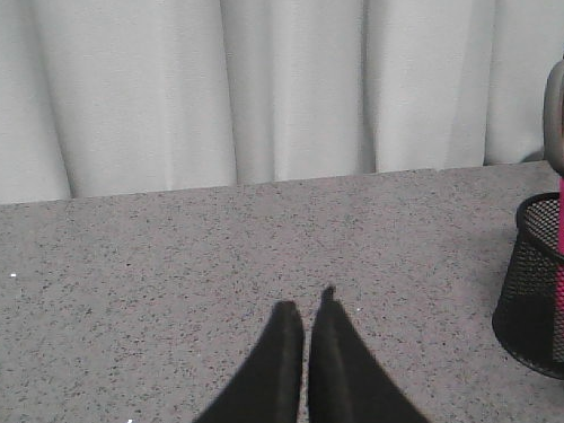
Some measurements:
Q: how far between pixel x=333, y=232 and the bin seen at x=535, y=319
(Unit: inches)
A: 7.5 inches
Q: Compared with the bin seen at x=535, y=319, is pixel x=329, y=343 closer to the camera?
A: yes
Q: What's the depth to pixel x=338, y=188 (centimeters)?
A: 56.6 centimeters from the camera.
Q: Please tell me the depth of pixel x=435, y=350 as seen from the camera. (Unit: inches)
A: Its depth is about 15.3 inches.
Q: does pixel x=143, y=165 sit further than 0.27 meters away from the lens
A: yes
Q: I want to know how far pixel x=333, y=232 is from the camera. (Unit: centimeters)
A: About 50.1 centimeters.
